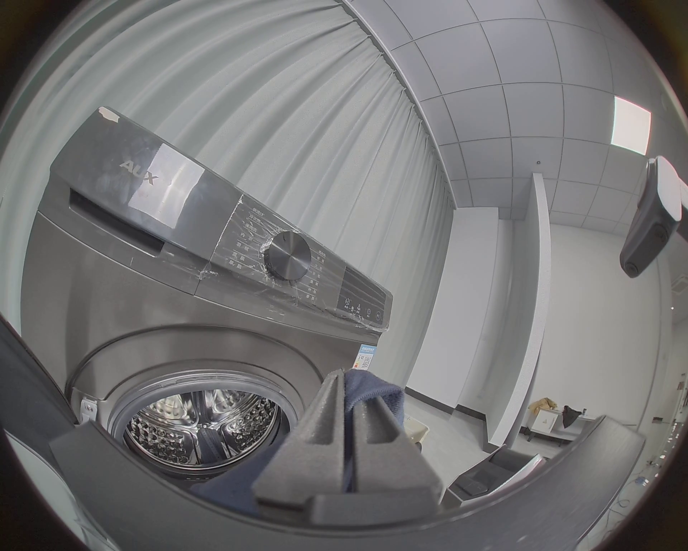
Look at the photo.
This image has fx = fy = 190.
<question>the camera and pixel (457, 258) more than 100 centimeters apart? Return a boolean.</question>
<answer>true</answer>
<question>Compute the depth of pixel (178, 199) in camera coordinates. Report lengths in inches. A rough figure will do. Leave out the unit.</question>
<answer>5</answer>
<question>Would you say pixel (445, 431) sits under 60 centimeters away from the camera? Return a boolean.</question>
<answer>false</answer>
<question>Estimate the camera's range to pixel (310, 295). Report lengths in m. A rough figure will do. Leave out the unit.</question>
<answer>0.26</answer>
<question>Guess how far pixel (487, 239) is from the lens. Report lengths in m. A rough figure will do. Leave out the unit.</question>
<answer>2.37</answer>
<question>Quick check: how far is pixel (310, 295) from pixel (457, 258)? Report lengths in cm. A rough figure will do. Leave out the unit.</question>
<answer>288</answer>
